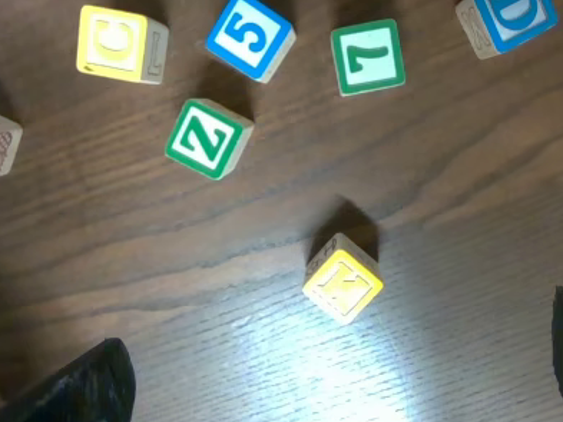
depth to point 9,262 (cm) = 28.3
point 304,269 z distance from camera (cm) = 26.7
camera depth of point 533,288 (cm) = 25.5
